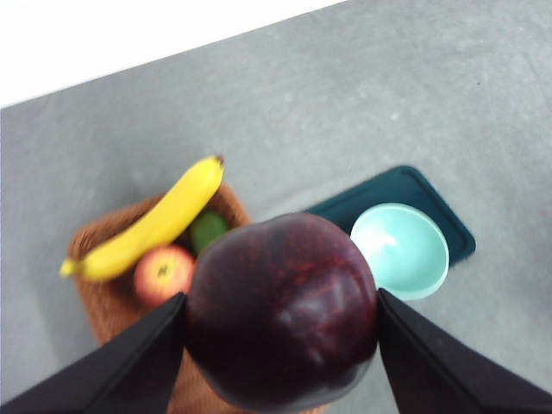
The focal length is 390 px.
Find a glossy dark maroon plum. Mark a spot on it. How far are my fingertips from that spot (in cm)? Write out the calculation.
Where the fingertips would meet: at (285, 301), depth ≈ 12.3 cm
Glossy dark maroon plum: at (283, 308), depth ≈ 9.4 cm
Ahead = object depth - fingertip depth = 9.4 - 12.3 = -2.9 cm
Right of the fingertips ≈ -0.1 cm
Down from the fingertips ≈ -0.5 cm
Straight-line distance = √(ahead² + right² + down²) = √((-2.9)² + (-0.1)² + (-0.5)²) = 2.9 cm
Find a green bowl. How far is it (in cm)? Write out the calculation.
Pixel: (401, 251)
Edge pixels: (380, 204), (428, 295)
Apparent size = √((428 - 380)² + (295 - 204)²) = 103 px
Physical size ≈ 12.7 cm
Distance = focal length · physical size / apparent size = 390 · 12.7 / 103 = 48.1 cm
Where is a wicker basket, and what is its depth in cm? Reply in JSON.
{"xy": [99, 306], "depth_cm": 40.8}
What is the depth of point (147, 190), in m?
0.54
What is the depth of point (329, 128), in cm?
62.3
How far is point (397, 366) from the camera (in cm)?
10.3
